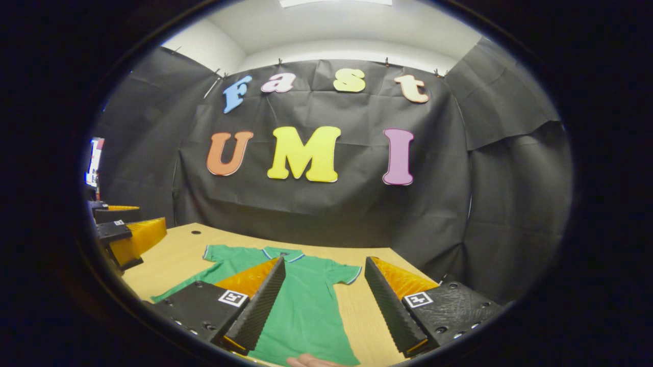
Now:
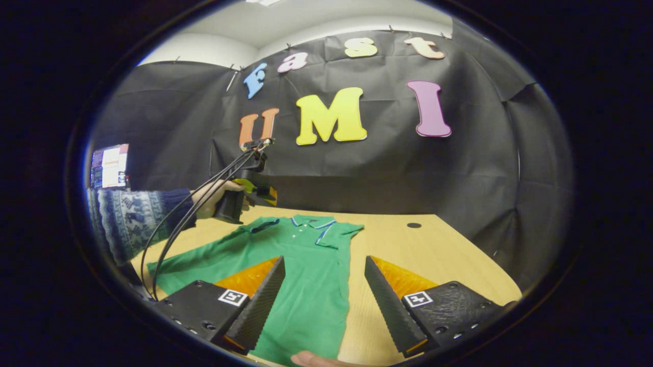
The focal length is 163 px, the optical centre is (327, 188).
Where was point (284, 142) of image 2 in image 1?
[254, 171]
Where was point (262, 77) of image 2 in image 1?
[243, 92]
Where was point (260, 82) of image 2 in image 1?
[240, 98]
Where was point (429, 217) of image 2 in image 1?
[385, 250]
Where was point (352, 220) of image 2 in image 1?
[318, 253]
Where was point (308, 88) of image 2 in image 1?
[288, 118]
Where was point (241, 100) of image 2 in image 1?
[216, 112]
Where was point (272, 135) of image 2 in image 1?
[242, 161]
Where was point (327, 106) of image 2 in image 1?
[304, 142]
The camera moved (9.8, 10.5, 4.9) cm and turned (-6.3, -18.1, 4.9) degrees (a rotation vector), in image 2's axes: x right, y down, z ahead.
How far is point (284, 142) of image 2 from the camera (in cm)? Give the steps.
Match in image 1: (254, 171)
Lens distortion: too large to triangulate
Depth ≈ 78.7 cm
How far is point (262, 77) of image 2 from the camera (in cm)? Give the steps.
Match in image 1: (243, 92)
Lens distortion: too large to triangulate
Depth ≈ 84.3 cm
